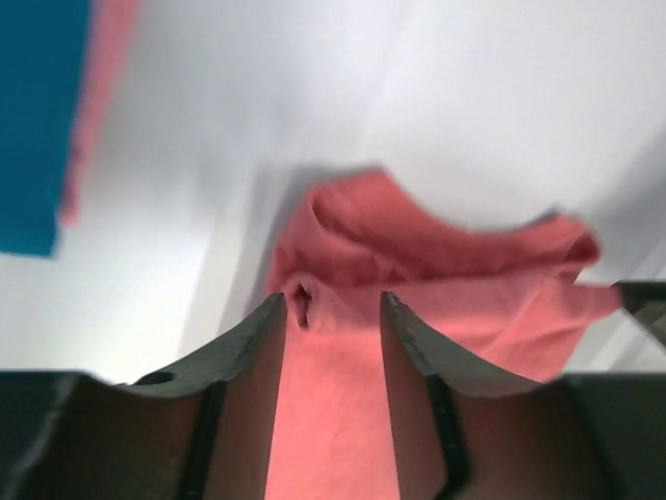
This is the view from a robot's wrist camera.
How far does the camera sit from pixel (583, 341)?
0.382 metres

Of pixel (220, 164) and pixel (352, 344), which sits deeper in the scene?
pixel (352, 344)

Seen from the camera, which is farther off, pixel (246, 123) or pixel (518, 35)?
pixel (518, 35)

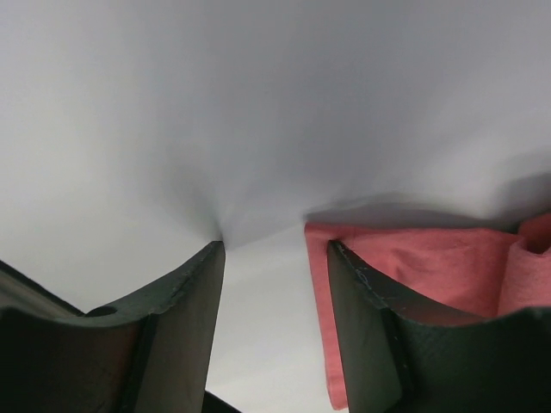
How far does the camera sit from pixel (314, 52)?
0.099 metres

Seen from the camera, which is farther off, pixel (84, 88) or pixel (442, 187)?
pixel (442, 187)

